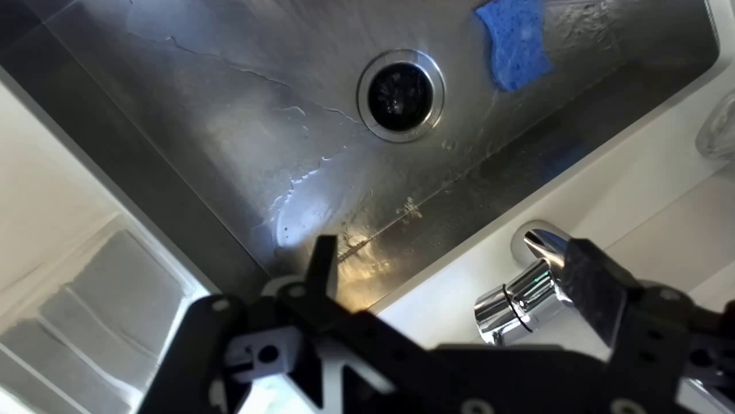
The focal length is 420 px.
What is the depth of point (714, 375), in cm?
11.2
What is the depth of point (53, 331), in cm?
24.1
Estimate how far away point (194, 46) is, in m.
0.482
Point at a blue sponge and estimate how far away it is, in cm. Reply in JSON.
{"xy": [511, 18], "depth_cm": 51.4}
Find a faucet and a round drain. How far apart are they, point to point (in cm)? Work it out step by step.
Faucet: at (514, 309), depth ~ 36.9 cm
Round drain: at (402, 84), depth ~ 53.9 cm
Gap across the image ~ 26.2 cm
Depth gap = 53.9 - 36.9 = 17.0 cm
Distance = sqrt(gap across the image**2 + depth gap**2) = sqrt(26.2**2 + 17.0**2) = 31.2 cm
